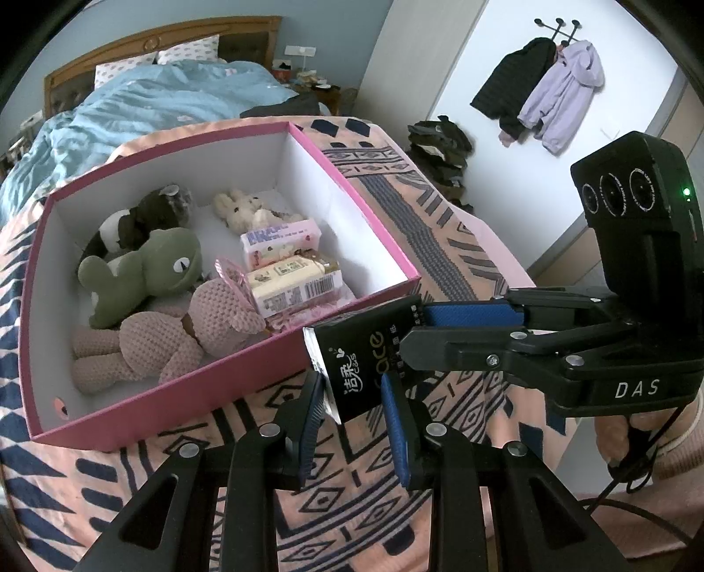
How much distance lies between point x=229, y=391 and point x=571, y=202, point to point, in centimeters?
Around 153.0 centimeters.
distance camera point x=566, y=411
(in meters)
Around 0.063 meters.
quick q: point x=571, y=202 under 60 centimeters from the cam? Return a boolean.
False
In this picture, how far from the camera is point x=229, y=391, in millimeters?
Around 170 millimeters.
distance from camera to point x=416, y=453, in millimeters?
Around 71 millimeters.
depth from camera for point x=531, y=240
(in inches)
Around 48.4 inches.
